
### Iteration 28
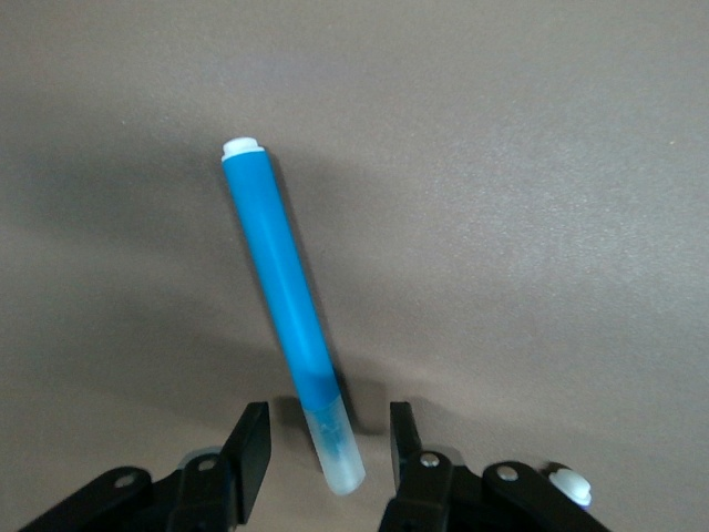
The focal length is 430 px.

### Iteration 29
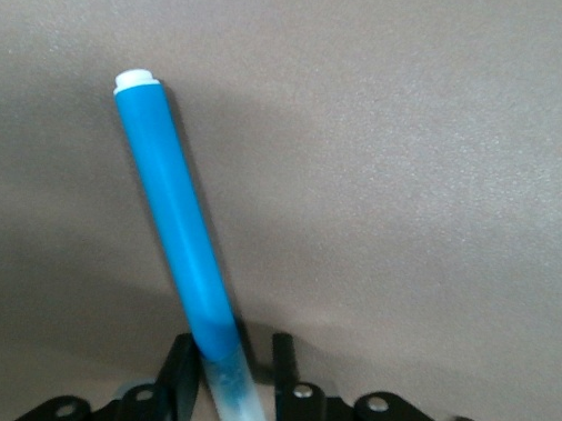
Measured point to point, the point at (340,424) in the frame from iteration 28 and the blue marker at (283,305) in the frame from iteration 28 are 50mm apart.
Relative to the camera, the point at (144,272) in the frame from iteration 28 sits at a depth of 160mm.
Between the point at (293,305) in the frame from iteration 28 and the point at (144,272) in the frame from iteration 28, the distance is 61mm.
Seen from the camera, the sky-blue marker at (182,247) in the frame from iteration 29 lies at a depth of 134mm.
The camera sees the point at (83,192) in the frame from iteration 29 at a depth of 146mm.
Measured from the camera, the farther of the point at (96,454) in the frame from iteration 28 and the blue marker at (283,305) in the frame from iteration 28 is the point at (96,454) in the frame from iteration 28.
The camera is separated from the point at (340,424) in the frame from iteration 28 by 157mm.
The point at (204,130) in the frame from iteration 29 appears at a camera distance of 144mm.
